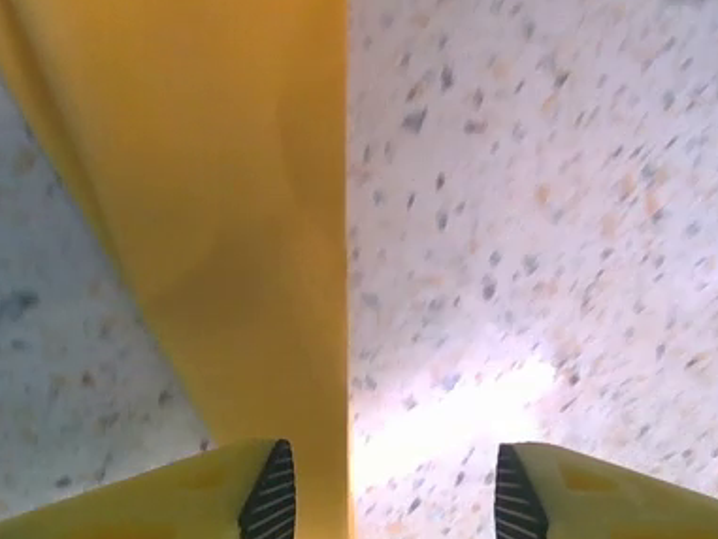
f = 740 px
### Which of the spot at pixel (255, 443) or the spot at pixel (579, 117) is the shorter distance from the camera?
spot at pixel (255, 443)

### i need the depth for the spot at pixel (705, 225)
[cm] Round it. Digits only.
15

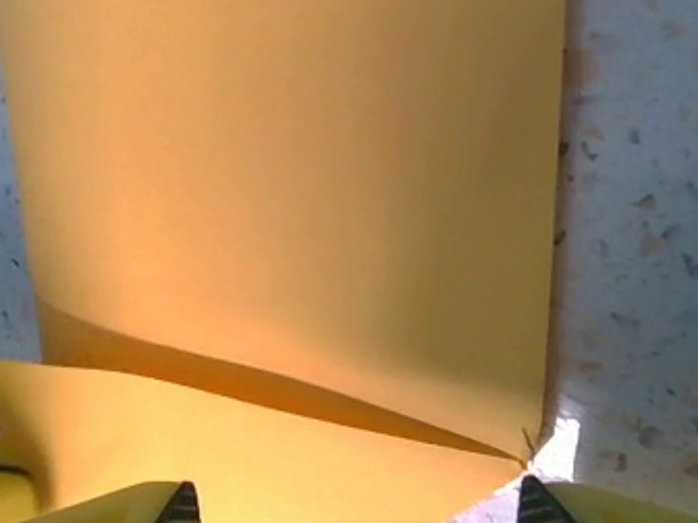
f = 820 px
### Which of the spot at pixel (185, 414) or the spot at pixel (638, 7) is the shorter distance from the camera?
spot at pixel (638, 7)

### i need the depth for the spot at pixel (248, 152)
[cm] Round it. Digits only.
12

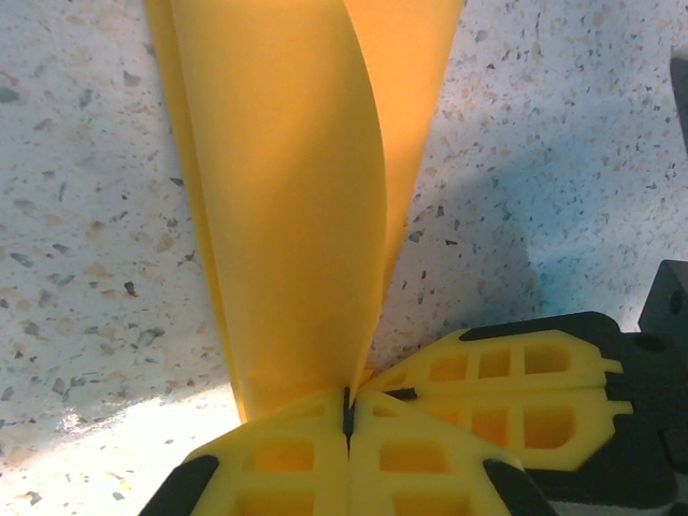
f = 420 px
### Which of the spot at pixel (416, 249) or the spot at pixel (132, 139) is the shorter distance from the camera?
spot at pixel (132, 139)

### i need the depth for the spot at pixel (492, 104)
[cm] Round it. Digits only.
11

